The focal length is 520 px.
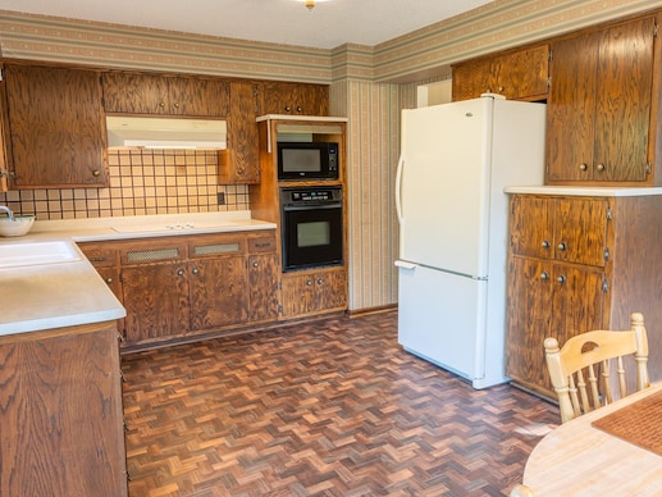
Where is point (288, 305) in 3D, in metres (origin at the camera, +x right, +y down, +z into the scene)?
(-0.37, 0.50, 4.65)

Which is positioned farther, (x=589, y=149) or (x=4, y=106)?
(x=4, y=106)

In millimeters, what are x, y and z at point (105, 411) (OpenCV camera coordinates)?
(-725, 526, 1739)

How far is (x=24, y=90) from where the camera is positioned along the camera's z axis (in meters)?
3.83

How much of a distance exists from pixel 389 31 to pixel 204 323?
9.09 feet

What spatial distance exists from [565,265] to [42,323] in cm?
248

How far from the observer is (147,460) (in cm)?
254

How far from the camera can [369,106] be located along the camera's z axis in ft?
15.7

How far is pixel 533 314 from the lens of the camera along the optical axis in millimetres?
3067

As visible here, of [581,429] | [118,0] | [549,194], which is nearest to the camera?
[581,429]

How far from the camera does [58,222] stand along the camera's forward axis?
4231 mm

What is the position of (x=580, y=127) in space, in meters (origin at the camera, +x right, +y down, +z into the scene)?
(1.49, -0.72, 3.03)

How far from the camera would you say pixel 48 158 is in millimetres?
3933

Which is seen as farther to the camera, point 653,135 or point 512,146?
point 512,146

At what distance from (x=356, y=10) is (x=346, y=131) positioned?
124 centimetres

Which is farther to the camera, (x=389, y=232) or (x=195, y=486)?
(x=389, y=232)

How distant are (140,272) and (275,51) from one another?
220 centimetres

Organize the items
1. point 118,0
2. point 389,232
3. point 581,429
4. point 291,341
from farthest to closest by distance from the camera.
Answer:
point 389,232 > point 291,341 > point 118,0 > point 581,429

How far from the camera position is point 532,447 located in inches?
99.6

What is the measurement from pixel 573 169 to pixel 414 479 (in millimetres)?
2023

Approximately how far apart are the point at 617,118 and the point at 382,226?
2498 mm

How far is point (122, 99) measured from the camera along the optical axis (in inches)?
163

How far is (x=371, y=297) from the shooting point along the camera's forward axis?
198 inches
